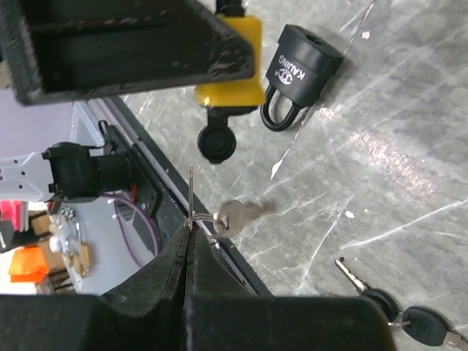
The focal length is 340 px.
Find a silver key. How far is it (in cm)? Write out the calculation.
Position in the image: (236, 214)
Opposite edges: (234, 200), (247, 222)
Span in pixels = √((247 − 234)² + (222 − 200)²) = 26 px
True span ≈ 2.9 cm
Depth = focal length × true span ÷ span in pixels = 340 × 2.9 ÷ 26 = 37.9 cm
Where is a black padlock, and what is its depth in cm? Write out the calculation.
Position in the image: (305, 62)
Opposite edges: (264, 122), (318, 37)
Span in pixels = √((318 − 264)² + (122 − 37)²) = 101 px
True span ≈ 8.7 cm
Depth = focal length × true span ÷ span in pixels = 340 × 8.7 ÷ 101 = 29.3 cm
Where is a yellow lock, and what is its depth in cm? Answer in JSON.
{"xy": [245, 92], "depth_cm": 14.0}
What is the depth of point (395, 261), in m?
0.265
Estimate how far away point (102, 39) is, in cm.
12.3
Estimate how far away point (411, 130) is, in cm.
24.4
